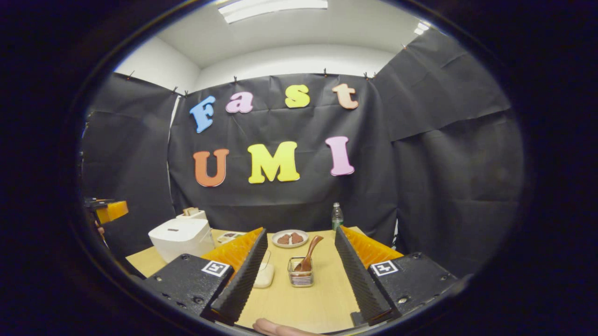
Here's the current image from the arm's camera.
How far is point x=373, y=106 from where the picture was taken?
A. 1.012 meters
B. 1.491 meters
A

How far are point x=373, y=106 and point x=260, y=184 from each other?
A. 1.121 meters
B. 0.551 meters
A

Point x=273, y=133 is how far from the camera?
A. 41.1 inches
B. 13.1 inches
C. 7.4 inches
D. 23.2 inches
A

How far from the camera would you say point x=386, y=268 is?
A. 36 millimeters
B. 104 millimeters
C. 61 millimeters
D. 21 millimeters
C

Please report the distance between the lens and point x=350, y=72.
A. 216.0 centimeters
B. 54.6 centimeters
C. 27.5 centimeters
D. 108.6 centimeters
D

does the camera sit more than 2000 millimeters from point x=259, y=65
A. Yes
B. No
B

